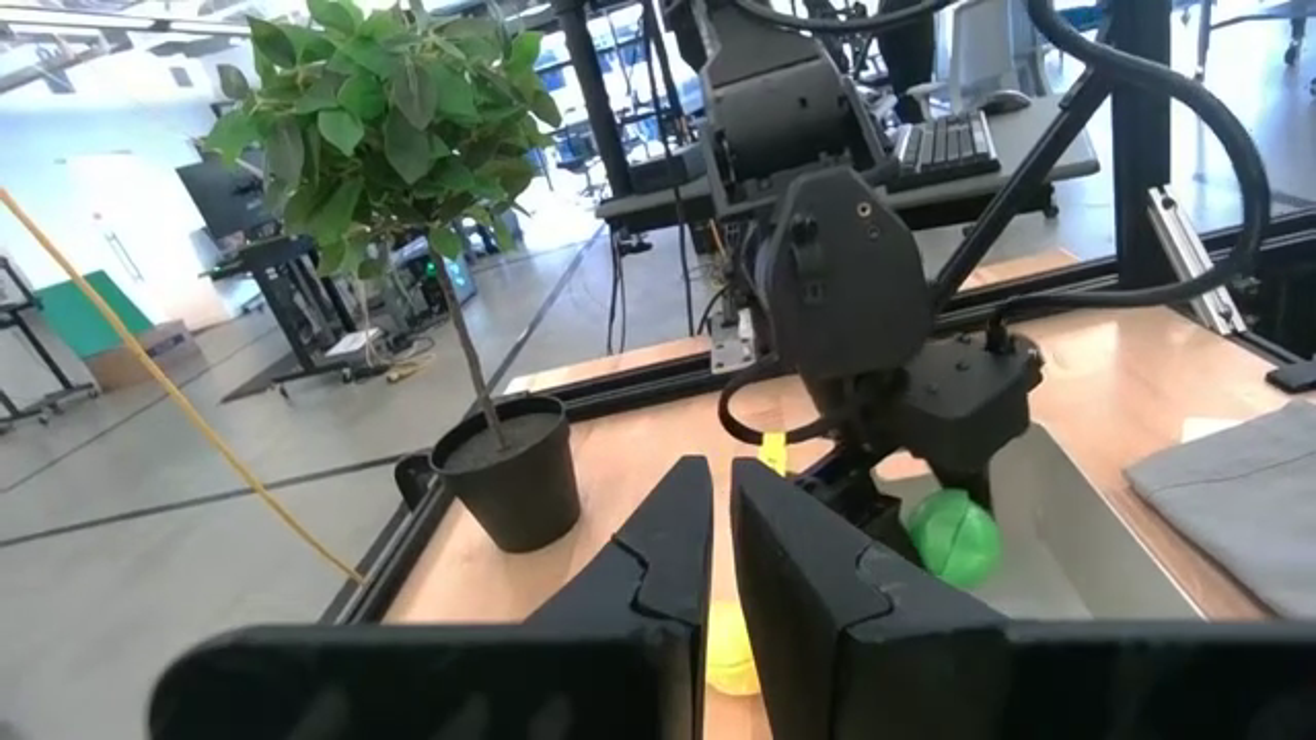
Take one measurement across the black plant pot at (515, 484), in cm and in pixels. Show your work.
True span ≈ 9.3 cm
Opposite edges: (464, 502), (569, 450)
Span in pixels = √((569 − 464)² + (502 − 450)²) = 117 px
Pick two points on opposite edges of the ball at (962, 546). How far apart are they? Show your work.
True span ≈ 4.9 cm
Opposite edges: (920, 504), (990, 573)
Span in pixels = √((990 − 920)² + (573 − 504)²) = 98 px
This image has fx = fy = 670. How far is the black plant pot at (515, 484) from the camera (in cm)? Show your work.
Depth = focal length × true span / span in pixels = 670 × 9.3 / 117 = 53.3 cm
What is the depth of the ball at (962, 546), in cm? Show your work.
Depth = focal length × true span / span in pixels = 670 × 4.9 / 98 = 33.5 cm
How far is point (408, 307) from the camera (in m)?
5.016
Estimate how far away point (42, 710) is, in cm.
205.3
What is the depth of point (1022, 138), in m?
1.079
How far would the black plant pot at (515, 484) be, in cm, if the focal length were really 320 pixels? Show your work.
Depth = focal length × true span / span in pixels = 320 × 9.3 / 117 = 25.4 cm
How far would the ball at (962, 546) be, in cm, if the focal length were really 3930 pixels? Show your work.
Depth = focal length × true span / span in pixels = 3930 × 4.9 / 98 = 196.5 cm
